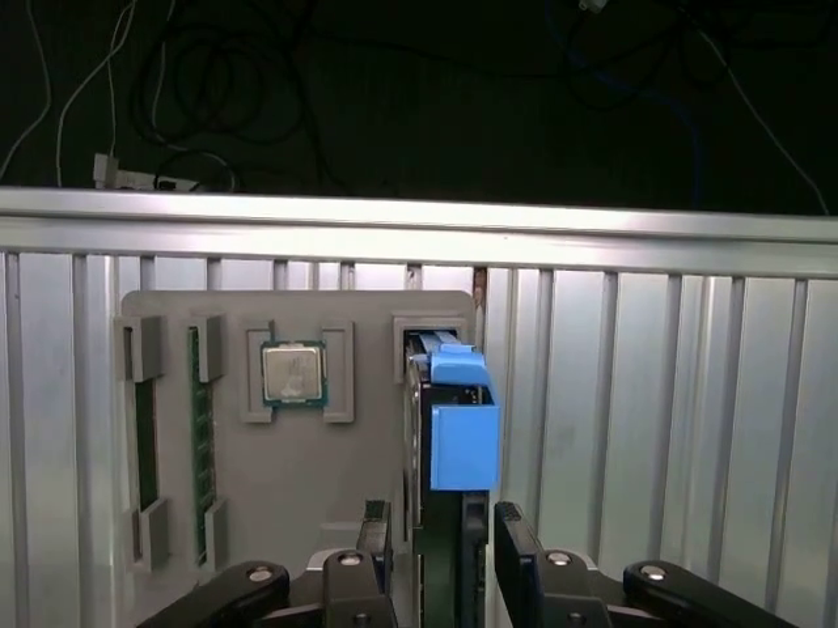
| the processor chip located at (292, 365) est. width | 34 millimeters |
